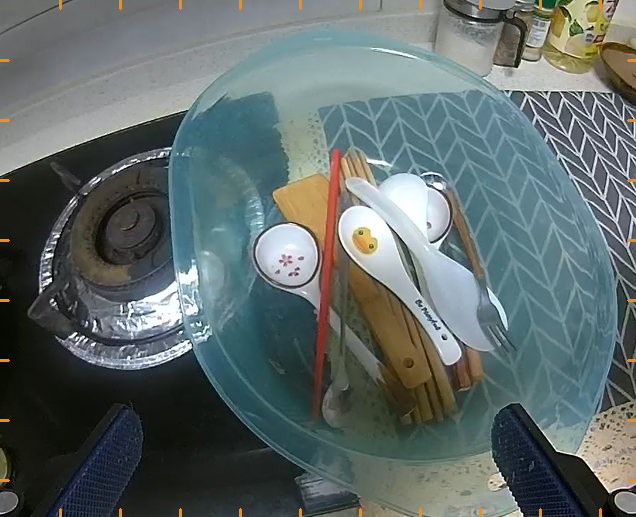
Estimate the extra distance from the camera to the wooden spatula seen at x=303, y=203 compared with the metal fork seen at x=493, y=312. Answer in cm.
Close to 5.6 centimetres.
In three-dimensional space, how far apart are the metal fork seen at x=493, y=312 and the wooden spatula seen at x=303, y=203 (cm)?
About 17.7 centimetres, straight-line.
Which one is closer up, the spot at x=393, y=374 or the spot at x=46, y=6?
the spot at x=393, y=374
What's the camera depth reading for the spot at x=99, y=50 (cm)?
The spot at x=99, y=50 sits about 42.8 centimetres away.
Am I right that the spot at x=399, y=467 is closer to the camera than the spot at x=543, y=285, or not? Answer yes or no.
Yes.
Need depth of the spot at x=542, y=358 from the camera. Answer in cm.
Roughly 30.2 centimetres from the viewpoint.
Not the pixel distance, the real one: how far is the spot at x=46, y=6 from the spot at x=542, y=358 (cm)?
About 59.9 centimetres, straight-line.
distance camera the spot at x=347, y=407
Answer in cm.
About 27.1 centimetres from the camera.
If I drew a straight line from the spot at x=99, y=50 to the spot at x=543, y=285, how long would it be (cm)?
Roughly 53.3 centimetres in a straight line.
